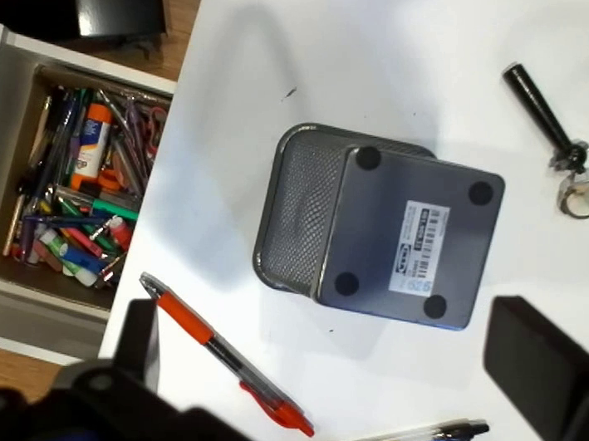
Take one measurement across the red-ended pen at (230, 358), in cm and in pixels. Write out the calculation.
True span: about 14.3 cm
Endpoints: (144, 273), (309, 436)
Apparent span = sqrt((309 - 144)^2 + (436 - 273)^2) = 232 px
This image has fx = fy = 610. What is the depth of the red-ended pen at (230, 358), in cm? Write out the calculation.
Distance from the camera = focal length * true span / apparent span = 610 * 14.3 / 232 = 37.6 cm
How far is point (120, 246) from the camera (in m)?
0.707
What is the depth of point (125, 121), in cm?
67.9
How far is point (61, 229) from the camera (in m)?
0.697
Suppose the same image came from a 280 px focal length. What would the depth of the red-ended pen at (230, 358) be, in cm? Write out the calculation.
Distance from the camera = focal length * true span / apparent span = 280 * 14.3 / 232 = 17.3 cm
